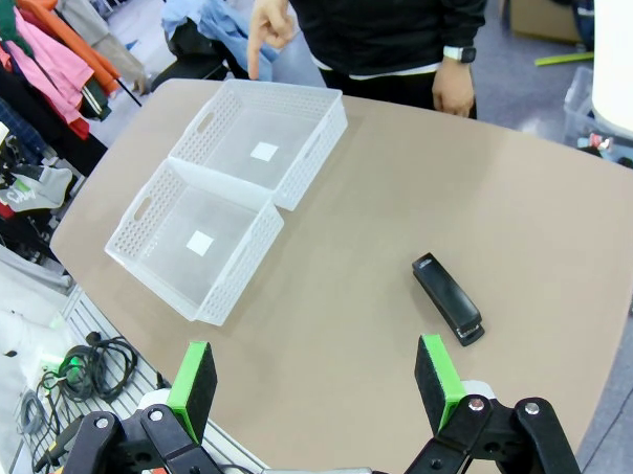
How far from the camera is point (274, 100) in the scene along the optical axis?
0.706 metres

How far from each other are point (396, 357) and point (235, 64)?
7.023ft

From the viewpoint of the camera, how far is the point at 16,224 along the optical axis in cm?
186.3

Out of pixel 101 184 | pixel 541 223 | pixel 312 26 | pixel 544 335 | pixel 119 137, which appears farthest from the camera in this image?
pixel 119 137

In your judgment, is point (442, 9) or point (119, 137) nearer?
point (442, 9)

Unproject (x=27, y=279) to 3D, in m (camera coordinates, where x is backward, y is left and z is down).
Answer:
(-1.645, 1.572, 0.232)

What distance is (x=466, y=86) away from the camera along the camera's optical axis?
0.645 meters

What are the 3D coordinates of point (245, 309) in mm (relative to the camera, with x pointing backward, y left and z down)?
(-558, 106, 108)

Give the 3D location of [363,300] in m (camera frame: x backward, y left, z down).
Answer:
(-0.498, -0.062, 0.084)

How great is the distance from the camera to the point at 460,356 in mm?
419

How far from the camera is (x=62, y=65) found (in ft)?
4.801

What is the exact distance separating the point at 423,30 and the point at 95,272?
831 millimetres

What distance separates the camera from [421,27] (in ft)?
1.997

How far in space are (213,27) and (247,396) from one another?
1993 mm

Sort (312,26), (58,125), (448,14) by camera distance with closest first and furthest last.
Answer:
(448,14) → (312,26) → (58,125)

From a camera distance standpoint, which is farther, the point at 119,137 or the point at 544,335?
the point at 119,137

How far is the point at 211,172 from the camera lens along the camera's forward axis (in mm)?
610

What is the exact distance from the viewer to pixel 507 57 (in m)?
1.765

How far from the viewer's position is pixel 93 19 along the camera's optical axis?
1.840 m

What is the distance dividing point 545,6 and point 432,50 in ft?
5.221

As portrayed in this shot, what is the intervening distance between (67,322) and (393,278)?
922 mm

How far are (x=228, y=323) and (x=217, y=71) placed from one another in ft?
6.892

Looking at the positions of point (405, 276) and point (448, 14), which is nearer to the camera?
point (405, 276)
